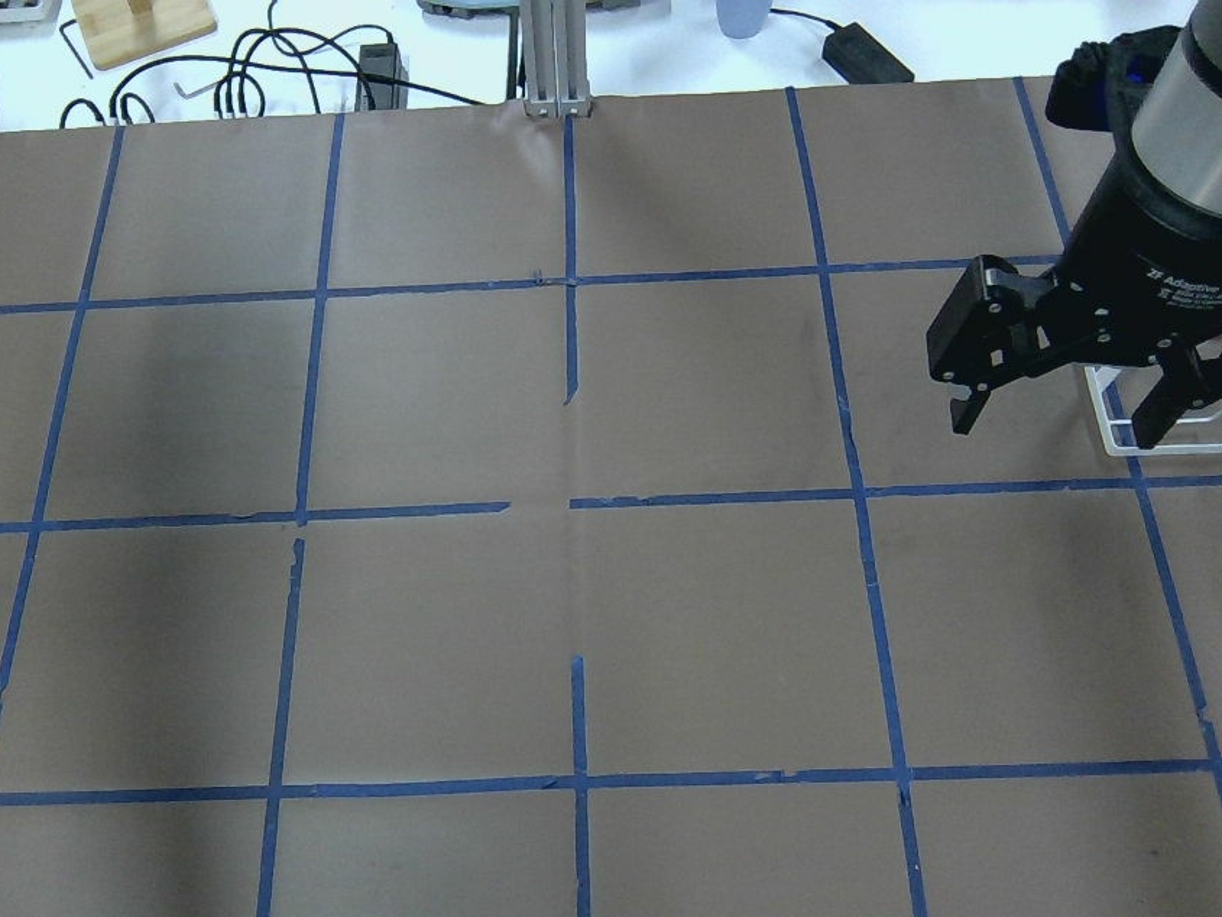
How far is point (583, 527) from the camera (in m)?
0.871
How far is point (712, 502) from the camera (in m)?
0.876
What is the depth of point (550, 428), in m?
0.915
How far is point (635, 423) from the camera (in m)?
0.911
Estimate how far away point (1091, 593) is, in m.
0.830
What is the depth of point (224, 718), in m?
0.823
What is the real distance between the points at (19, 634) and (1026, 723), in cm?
83.0
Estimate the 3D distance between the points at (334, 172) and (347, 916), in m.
0.729
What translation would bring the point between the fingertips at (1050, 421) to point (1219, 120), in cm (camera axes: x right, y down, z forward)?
-3.7, -8.2, -18.9
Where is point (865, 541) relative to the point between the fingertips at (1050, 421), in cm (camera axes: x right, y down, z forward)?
0.6, 7.0, 33.1
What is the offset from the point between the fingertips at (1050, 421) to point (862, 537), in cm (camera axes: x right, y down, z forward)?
0.4, 6.6, 33.4
